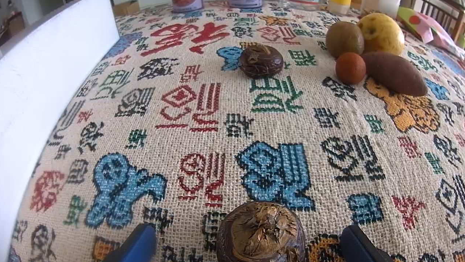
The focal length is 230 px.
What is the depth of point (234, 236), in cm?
9.0
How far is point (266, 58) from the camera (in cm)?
18.2
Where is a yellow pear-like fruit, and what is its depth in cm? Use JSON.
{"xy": [382, 33], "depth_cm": 19.2}
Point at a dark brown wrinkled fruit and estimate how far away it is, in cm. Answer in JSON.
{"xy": [260, 243], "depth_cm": 8.6}
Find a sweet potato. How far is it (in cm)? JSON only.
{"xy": [395, 72], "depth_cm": 17.4}
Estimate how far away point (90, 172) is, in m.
0.135
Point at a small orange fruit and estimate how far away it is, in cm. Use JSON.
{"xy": [350, 67], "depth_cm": 17.8}
